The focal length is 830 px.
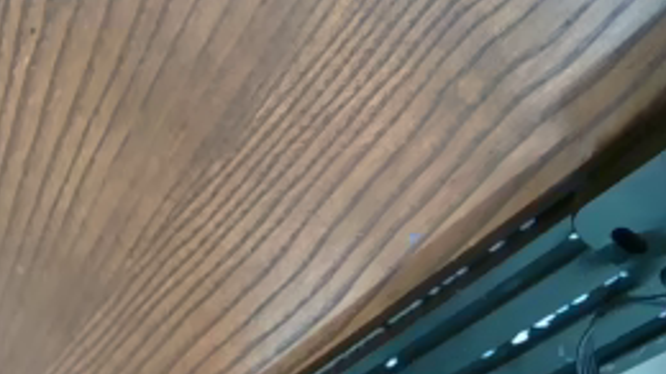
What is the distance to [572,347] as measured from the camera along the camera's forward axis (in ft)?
0.920

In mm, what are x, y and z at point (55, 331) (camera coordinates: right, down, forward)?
(-134, 69, 406)

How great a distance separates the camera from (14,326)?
1.363ft

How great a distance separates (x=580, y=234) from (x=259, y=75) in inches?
4.31

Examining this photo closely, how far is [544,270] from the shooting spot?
260mm

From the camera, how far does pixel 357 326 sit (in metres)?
0.336

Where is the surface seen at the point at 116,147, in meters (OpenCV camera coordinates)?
(-0.081, -0.015, 0.308)

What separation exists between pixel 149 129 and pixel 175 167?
1.8cm

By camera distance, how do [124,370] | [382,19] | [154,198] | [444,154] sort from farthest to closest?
[124,370]
[154,198]
[444,154]
[382,19]

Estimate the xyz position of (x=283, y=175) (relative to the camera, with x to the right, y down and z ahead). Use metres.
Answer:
(-0.018, -0.005, 0.294)

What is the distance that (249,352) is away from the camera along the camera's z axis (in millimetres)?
370

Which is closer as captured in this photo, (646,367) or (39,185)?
(646,367)

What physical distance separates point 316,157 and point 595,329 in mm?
104

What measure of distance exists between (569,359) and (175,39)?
0.553ft

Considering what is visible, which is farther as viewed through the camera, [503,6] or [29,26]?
[29,26]

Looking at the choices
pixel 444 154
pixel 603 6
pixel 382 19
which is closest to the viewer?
pixel 603 6

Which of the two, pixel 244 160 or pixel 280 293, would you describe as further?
pixel 280 293

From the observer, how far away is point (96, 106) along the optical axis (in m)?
0.297

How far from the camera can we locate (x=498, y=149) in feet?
0.852

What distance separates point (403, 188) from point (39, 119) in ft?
0.459

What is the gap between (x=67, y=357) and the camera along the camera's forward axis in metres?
0.418

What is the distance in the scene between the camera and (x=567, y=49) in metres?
0.229

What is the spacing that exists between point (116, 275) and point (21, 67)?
10.6cm
